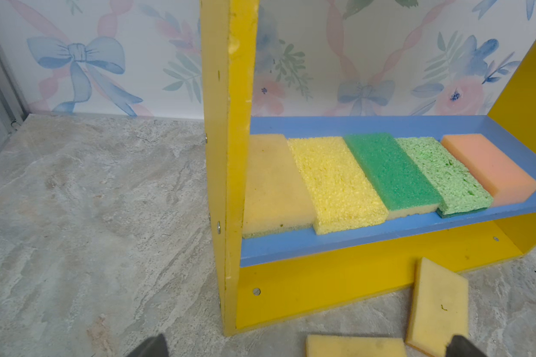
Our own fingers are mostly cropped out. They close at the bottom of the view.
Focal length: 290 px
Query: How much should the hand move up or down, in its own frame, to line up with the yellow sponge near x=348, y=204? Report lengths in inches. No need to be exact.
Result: 2 inches down
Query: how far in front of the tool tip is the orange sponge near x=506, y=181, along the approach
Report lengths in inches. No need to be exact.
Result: roughly 9 inches
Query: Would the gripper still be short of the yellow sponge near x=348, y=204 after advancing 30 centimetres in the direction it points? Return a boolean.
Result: false
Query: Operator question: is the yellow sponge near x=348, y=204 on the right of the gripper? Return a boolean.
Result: true
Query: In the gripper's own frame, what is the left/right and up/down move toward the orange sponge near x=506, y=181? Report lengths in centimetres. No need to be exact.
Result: 24 centimetres right, then 6 centimetres down
